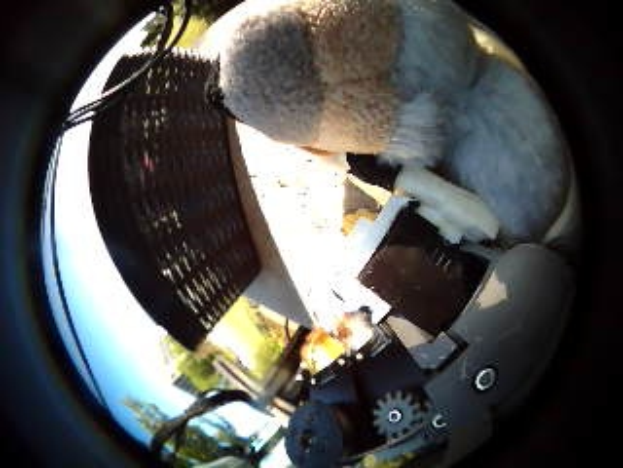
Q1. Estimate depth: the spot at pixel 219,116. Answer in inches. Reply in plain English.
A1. In camera coordinates, the spot at pixel 219,116 has a depth of 4.4 in.

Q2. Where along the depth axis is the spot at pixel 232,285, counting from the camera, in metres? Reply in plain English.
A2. The estimated depth of the spot at pixel 232,285 from the camera is 0.163 m.

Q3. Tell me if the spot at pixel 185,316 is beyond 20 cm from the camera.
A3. No

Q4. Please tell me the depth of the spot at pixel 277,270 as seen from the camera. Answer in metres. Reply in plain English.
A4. The range from the camera to the spot at pixel 277,270 is 0.198 m.

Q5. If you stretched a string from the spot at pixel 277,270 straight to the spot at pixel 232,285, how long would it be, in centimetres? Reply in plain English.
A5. Measured in 3D, the distance from the spot at pixel 277,270 to the spot at pixel 232,285 is 6.3 cm.

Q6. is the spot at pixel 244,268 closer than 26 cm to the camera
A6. Yes

